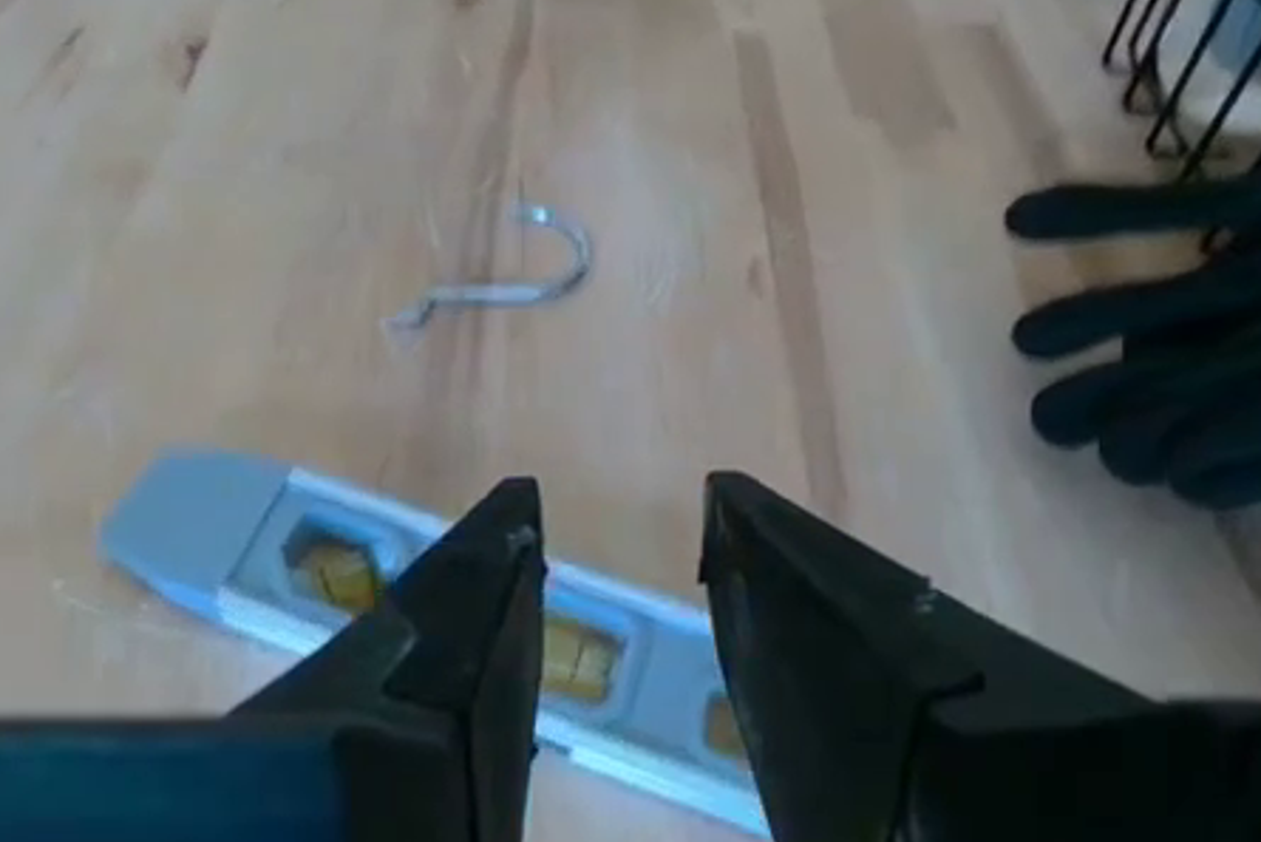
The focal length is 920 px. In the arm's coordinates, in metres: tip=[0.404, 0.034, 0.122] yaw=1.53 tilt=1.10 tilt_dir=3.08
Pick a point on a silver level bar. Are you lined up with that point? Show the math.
Silver level bar: pixel (242, 540)
Spot straight below the gripper: (546, 834)
Error right in the image ~ -0.075 m
Error up in the image ~ 0.060 m
Image right, in the arm's axes = (cos(yaw), sin(yaw)) = (cos(1.53), sin(1.53)) = (0.041, 0.999)
Image up, in the arm's axes = (-sin(yaw), cos(yaw)) = (-0.999, 0.041)
Move = error right * image right + error up * image up = -0.075 * (0.041, 0.999) + 0.060 * (-0.999, 0.041) = (-0.063, -0.072) m
Target = tip + move = (0.404, 0.034) + (-0.063, -0.072) = (0.341, -0.038) m
Distance to move = sqrt((-0.063)**2 + (-0.072)**2) = 0.096 m
Lined up (within 0.02 m)? 0.096 >= 0.02, so no
